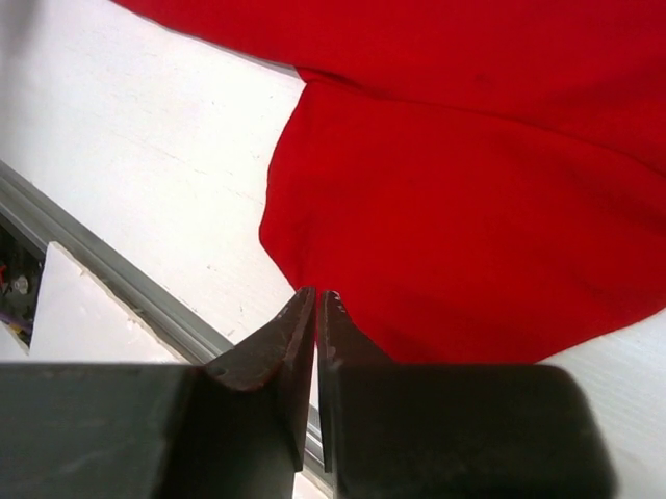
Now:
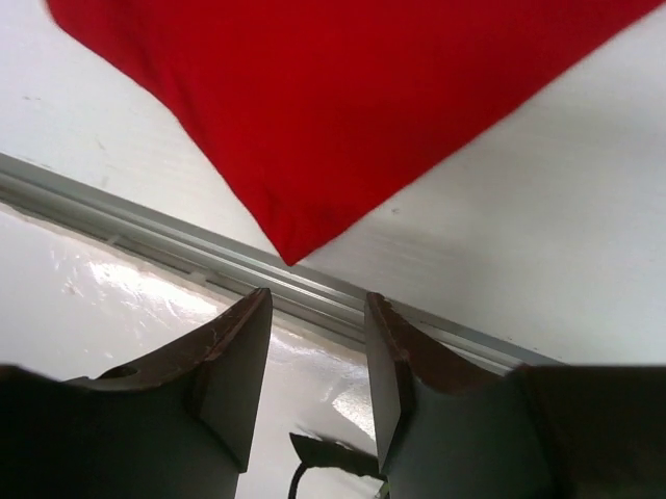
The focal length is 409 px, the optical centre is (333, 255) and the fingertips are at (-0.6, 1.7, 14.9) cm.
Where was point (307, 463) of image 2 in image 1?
out of view
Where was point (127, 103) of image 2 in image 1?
[274, 290]
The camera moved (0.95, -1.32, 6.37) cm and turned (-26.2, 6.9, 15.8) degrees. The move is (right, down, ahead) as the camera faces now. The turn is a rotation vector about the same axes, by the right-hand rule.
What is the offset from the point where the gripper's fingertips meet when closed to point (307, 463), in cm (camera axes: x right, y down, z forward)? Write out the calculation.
Same point in image 1: out of view, so can't triangulate
Depth: about 25.5 cm
Right of the camera = (x - centre x) * depth / focal length = (307 - 333) * 25.5 / 409 = -1.6 cm
Down from the camera = (y - centre y) * depth / focal length = (463 - 255) * 25.5 / 409 = 13.0 cm
From the fingertips = (right, down, depth) - fingertips = (-1.6, 13.0, 25.5) - (-0.6, 1.7, 14.9) = (-1.0, 11.3, 10.6) cm
Is that point where the fingertips would close? no
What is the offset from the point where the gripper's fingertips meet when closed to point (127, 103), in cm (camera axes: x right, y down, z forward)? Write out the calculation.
Same point in image 1: (274, 290)
Lens distortion: small
Corrected for the turn = (274, 290) rotated by (26.2, -6.9, -15.8) degrees = (203, 120)
Parallax in x = 203 - 127 = 76 px
Pixels from centre = 203 - 333 = -130 px
Depth = (focal length * move right - pixels from centre * move ahead) / parallax = (409 * 0.95 - (-130) * 6.37) / 76 = (388.55 - (-828.1)) / 76 = 1216.65 / 76 = 16.0 cm
Right of the camera = (x - centre x) * depth / focal length = (127 - 333) * 16.0 / 409 = -8.1 cm
Down from the camera = (y - centre y) * depth / focal length = (103 - 255) * 16.0 / 409 = -5.9 cm
From the fingertips = (right, down, depth) - fingertips = (-8.1, -5.9, 16.0) - (-0.6, 1.7, 14.9) = (-7.5, -7.6, 1.1) cm
Is that point where the fingertips would close? no
